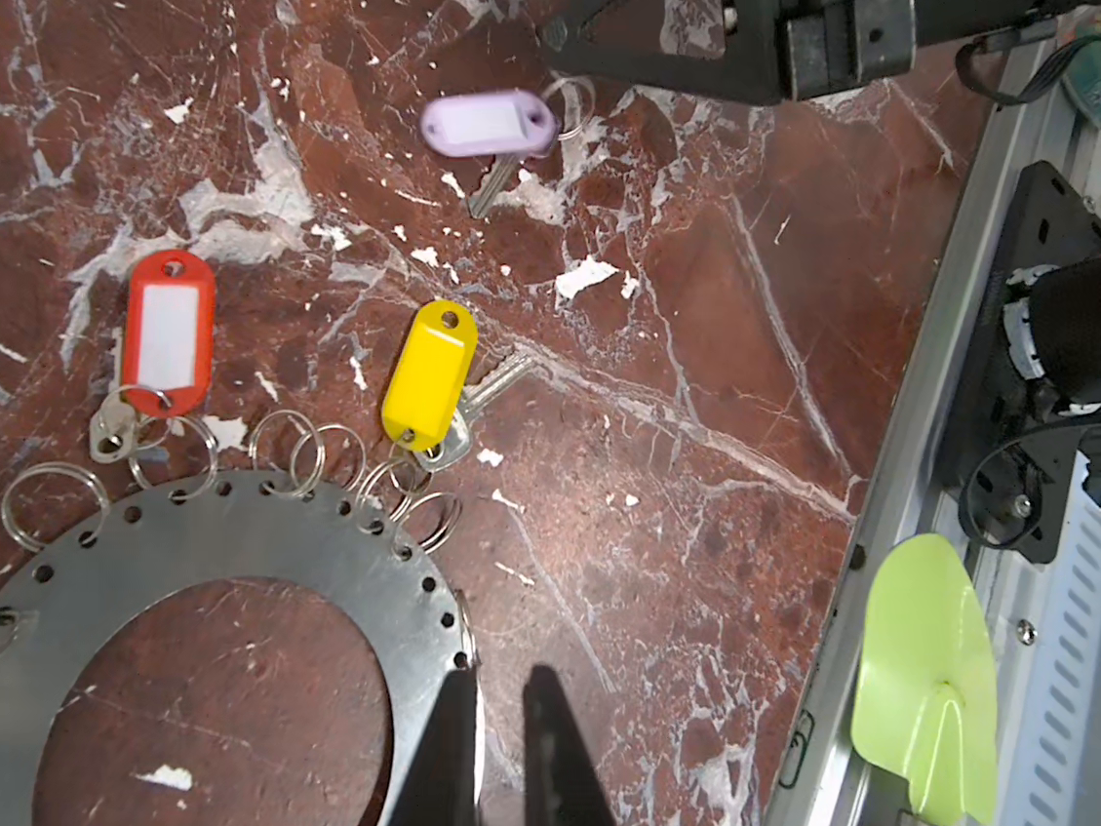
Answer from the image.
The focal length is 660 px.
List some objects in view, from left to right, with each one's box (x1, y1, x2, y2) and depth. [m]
- red key tag: [121, 252, 216, 417]; 0.180 m
- yellow key tag: [381, 300, 477, 452]; 0.212 m
- silver key: [414, 352, 537, 471]; 0.215 m
- purple key tag: [420, 89, 558, 158]; 0.242 m

